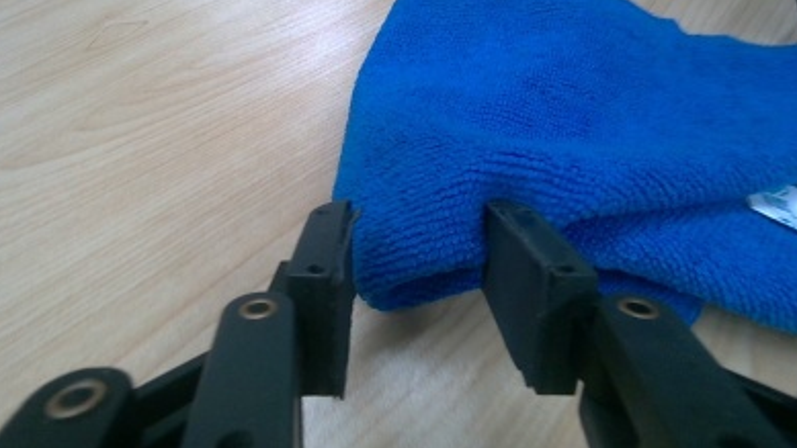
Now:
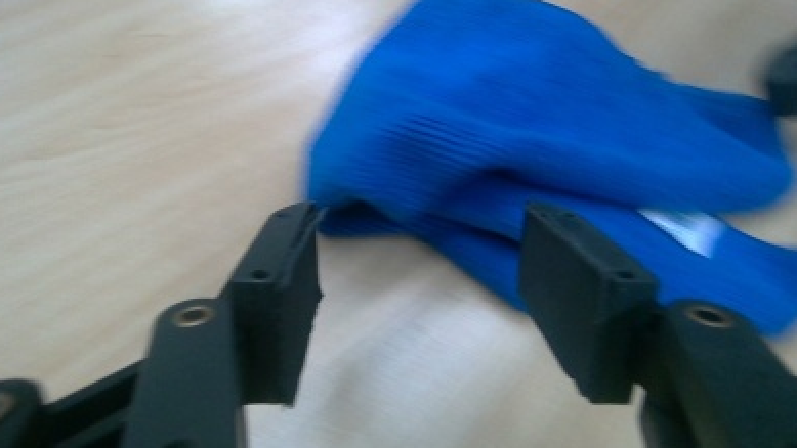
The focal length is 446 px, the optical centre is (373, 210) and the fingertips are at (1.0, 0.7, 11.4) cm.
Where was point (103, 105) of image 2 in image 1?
[82, 104]
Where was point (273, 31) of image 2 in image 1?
[265, 12]
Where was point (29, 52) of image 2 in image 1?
out of view
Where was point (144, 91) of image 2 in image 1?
[127, 86]
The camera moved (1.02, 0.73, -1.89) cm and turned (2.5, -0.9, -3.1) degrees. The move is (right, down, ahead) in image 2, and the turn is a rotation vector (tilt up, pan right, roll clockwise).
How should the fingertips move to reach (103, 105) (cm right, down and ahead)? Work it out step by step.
In image 1: (82, 104)
Lens distortion: small
With the camera's turn undone = (82, 104) rotated by (-2.5, 0.9, 3.1) degrees = (100, 110)
Parallax in y = 110 - 105 = 5 px, too small to triangulate
Depth by eye ≈ 21.5 cm
Right of the camera ≈ -13.2 cm
Down from the camera ≈ -5.1 cm
Offset = (right, down, depth) - fingertips = (-13.2, -5.1, 21.5) - (1.0, 0.7, 11.4) = (-14.2, -5.8, 10.1) cm
If I closed now, would that point be between the fingertips? no
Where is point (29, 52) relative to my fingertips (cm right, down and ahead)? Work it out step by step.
In image 1: out of view, so can't triangulate
Depth by eye ≈ 24.3 cm
Right of the camera ≈ -19.0 cm
Down from the camera ≈ -8.8 cm
Offset = (right, down, depth) - fingertips = (-19.0, -8.8, 24.3) - (1.0, 0.7, 11.4) = (-20.0, -9.5, 12.9) cm
If I closed now, would that point be between the fingertips? no
